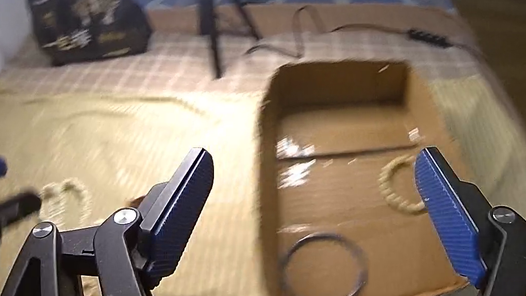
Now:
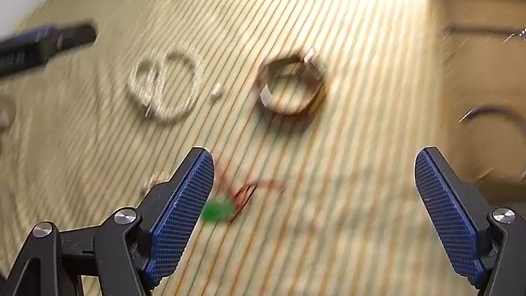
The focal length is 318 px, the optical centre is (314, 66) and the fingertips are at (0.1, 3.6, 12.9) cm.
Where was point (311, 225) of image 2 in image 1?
out of view
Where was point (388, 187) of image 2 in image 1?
out of view
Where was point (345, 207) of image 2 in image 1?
out of view
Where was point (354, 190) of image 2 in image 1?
out of view
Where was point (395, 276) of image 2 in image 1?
out of view
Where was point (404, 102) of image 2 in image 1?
[244, 233]
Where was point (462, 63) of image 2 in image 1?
[296, 194]
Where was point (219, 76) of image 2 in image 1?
[102, 208]
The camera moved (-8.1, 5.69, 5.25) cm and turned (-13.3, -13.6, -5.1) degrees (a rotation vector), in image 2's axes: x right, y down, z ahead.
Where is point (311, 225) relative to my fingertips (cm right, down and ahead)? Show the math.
In image 1: out of view, so can't triangulate
Estimated depth ~ 19.4 cm
Right of the camera ~ -0.2 cm
Down from the camera ~ 10.6 cm
From the fingertips = (right, down, depth) - fingertips = (-0.2, 10.6, 19.4) - (0.1, 3.6, 12.9) = (-0.3, 7.0, 6.5) cm
Would the fingertips close on that exact spot? no
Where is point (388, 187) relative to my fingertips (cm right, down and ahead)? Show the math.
In image 1: out of view, so can't triangulate
Estimated depth ~ 20.3 cm
Right of the camera ~ 5.1 cm
Down from the camera ~ 8.3 cm
From the fingertips = (right, down, depth) - fingertips = (5.1, 8.3, 20.3) - (0.1, 3.6, 12.9) = (5.0, 4.7, 7.4) cm
Would the fingertips close on that exact spot? no
